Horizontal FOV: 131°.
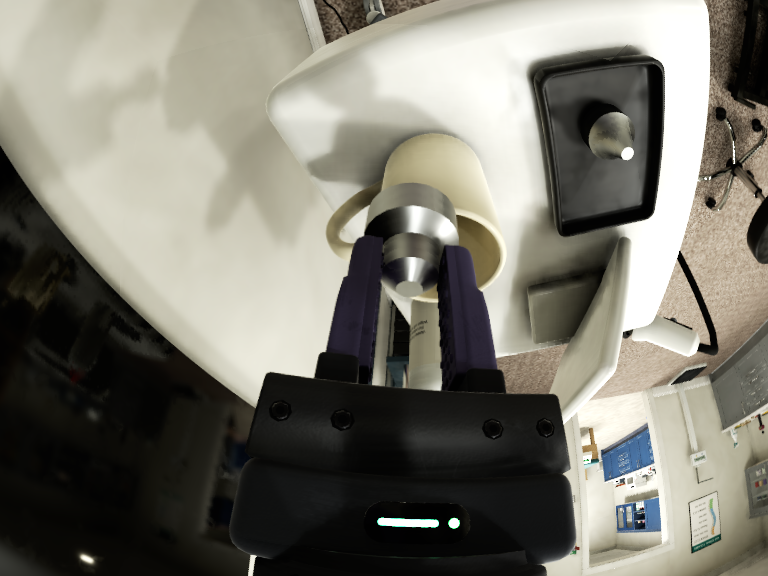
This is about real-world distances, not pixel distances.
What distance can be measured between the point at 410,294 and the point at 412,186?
0.143 feet

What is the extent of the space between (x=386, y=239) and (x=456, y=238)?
0.029 metres

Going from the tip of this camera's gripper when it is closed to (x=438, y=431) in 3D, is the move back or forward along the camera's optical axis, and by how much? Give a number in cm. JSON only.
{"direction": "back", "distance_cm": 6.6}

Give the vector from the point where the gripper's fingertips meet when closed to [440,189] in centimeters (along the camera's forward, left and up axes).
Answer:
(4.3, -2.0, 4.1)

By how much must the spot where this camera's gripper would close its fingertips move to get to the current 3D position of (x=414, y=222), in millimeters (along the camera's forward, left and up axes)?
(-5, -1, 13)

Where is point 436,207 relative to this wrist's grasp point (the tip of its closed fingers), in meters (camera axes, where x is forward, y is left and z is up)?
(-0.004, -0.010, 0.019)

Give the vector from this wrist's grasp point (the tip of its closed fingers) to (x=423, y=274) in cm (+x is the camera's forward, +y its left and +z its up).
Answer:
(-0.9, -0.4, -0.7)

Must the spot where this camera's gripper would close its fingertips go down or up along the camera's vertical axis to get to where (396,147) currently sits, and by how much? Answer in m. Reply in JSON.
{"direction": "up", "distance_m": 0.093}

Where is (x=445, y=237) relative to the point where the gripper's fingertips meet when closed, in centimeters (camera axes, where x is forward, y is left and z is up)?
(0.0, -1.4, 0.8)

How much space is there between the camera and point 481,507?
0.170 feet

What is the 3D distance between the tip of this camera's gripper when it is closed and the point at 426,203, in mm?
21

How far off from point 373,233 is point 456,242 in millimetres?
34

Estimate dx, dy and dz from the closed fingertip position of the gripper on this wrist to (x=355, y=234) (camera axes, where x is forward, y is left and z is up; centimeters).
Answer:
(18.2, 3.7, 3.8)

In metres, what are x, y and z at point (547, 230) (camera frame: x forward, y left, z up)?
(0.284, -0.152, 0.054)

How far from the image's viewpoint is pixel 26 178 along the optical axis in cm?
16.8

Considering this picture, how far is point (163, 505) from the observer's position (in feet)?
0.883

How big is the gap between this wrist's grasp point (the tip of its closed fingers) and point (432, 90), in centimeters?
14.1

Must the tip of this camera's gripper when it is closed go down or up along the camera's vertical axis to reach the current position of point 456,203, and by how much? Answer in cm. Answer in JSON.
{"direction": "up", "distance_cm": 3.1}

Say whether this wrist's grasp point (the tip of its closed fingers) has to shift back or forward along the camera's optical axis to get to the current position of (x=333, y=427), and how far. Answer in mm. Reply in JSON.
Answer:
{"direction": "back", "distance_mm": 67}

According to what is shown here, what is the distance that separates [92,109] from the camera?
0.758 feet
